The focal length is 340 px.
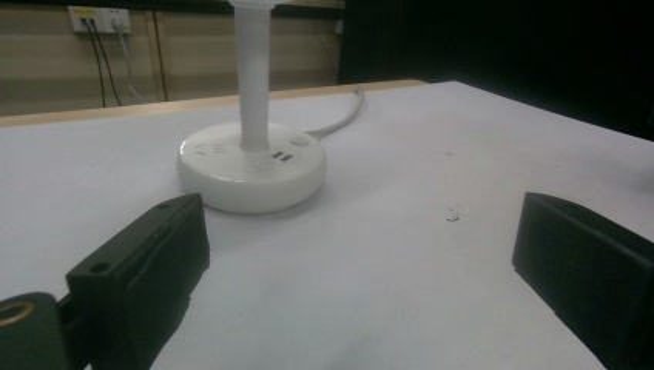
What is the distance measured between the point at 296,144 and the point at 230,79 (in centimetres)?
143.7

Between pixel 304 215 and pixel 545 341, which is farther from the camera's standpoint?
pixel 304 215

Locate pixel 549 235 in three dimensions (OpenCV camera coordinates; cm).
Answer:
(5.2, 1.2, 7.8)

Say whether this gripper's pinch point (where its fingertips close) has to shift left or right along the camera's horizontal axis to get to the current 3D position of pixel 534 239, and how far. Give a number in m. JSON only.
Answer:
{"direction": "right", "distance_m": 0.042}

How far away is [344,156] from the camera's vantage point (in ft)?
1.119

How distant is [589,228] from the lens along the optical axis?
6.9 cm

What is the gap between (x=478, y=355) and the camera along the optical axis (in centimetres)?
16.5

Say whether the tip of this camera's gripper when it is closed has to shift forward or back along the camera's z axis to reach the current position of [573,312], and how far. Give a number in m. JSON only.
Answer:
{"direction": "back", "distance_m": 0.041}

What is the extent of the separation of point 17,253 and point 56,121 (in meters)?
0.269

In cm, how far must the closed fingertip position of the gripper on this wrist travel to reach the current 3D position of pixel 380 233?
13.2

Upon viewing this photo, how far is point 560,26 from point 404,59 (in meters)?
0.546

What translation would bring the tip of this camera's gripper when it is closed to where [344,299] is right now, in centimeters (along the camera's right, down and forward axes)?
(0.0, 5.7, 7.3)

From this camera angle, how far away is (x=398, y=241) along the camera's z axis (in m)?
0.235

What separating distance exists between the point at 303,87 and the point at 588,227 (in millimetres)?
1797

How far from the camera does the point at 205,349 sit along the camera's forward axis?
0.504 ft

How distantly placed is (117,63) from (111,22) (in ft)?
0.486

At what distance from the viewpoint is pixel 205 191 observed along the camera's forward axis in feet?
0.763

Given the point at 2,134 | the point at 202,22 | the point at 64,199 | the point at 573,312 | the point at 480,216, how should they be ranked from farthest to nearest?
the point at 202,22 → the point at 2,134 → the point at 480,216 → the point at 64,199 → the point at 573,312

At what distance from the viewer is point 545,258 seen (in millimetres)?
79

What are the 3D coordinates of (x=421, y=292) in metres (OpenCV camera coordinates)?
(0.056, 0.063, 0.197)

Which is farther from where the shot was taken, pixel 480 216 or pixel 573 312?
pixel 480 216

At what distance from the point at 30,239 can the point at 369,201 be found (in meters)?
0.227

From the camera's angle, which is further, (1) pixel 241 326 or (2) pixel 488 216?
(2) pixel 488 216

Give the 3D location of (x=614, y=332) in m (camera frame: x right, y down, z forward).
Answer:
(0.055, 0.028, 0.064)

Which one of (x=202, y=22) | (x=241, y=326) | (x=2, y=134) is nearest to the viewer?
(x=241, y=326)

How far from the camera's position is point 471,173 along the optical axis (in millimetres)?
339

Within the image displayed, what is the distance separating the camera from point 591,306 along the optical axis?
6.8 centimetres
